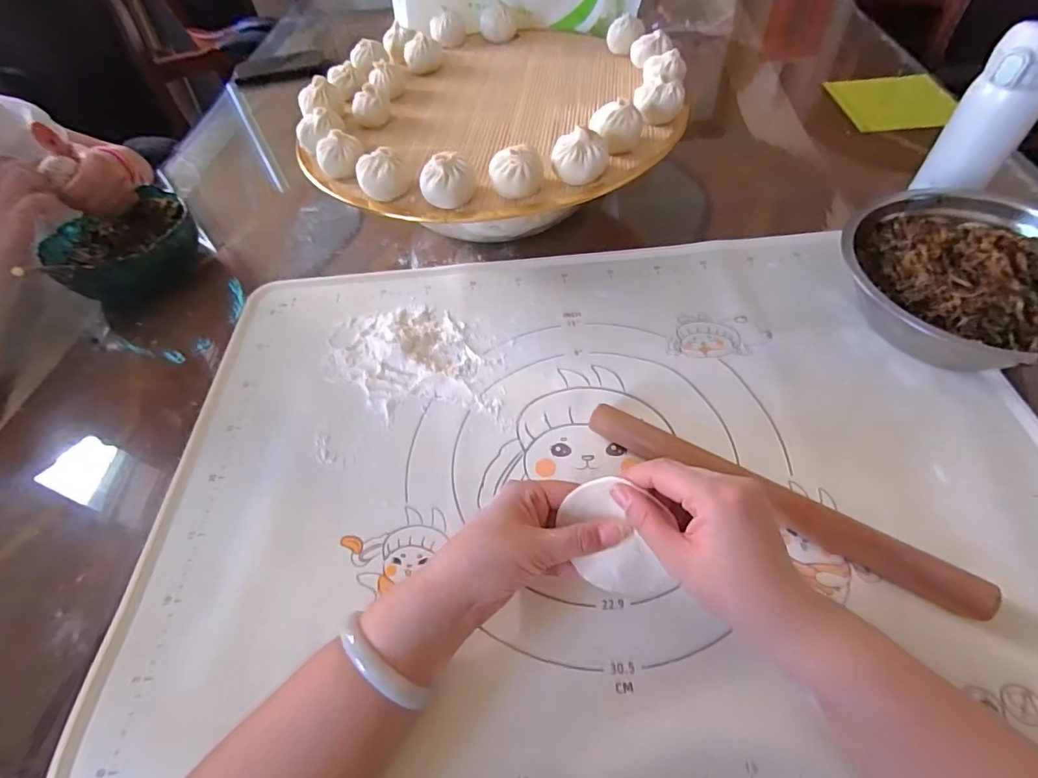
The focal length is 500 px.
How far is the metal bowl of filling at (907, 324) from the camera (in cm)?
43.3
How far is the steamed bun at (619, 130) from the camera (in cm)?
44.1
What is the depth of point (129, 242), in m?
0.54
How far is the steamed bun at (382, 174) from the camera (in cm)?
42.9
